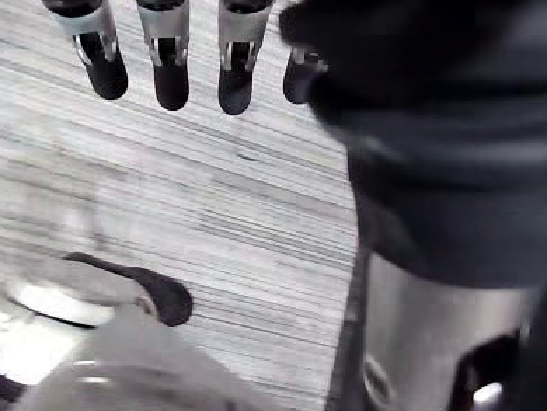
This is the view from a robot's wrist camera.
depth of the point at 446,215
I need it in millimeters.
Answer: 73 millimeters from the camera.
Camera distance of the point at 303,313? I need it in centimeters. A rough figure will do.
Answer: I'd estimate 64 centimeters.
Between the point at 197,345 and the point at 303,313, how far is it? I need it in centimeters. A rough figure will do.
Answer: Around 17 centimeters, point to point.
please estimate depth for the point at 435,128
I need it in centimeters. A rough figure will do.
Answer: About 6 centimeters.
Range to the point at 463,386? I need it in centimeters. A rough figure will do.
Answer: 9 centimeters.
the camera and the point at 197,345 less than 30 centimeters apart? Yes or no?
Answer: no
